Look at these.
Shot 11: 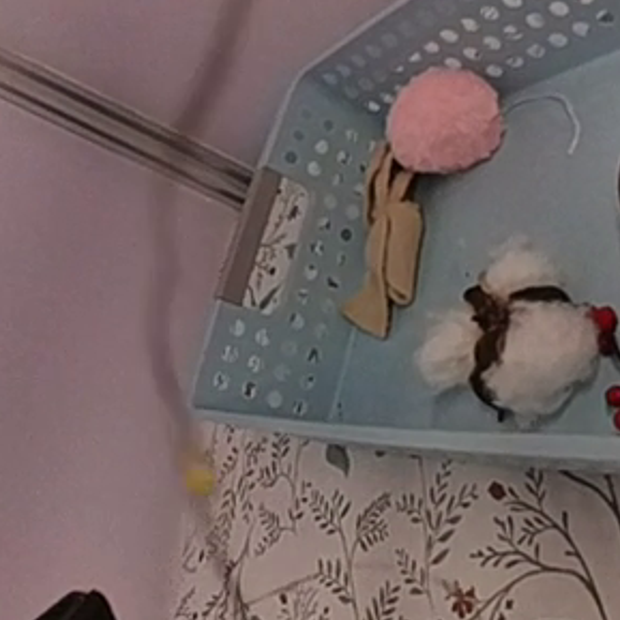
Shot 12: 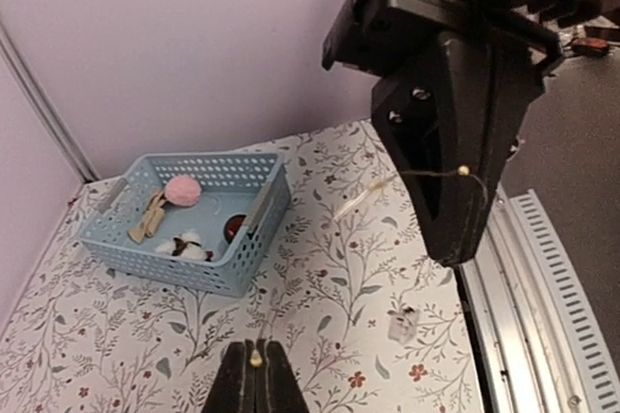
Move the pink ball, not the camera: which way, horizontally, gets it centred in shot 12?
right
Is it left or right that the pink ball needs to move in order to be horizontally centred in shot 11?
left
